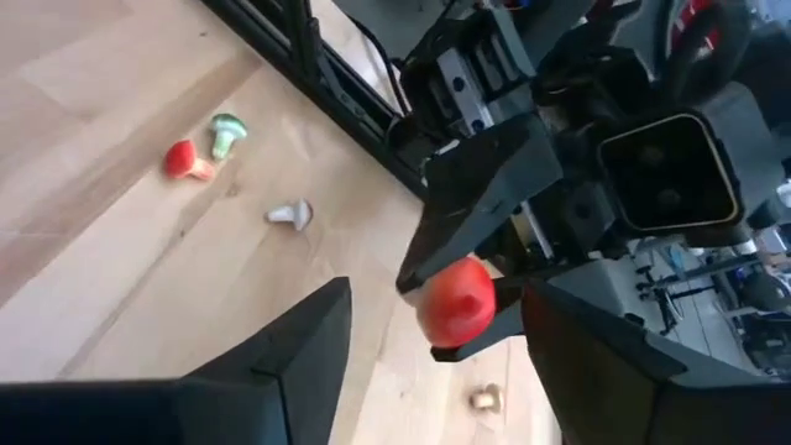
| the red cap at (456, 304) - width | 3 cm. |
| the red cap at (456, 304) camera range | 12 cm. |
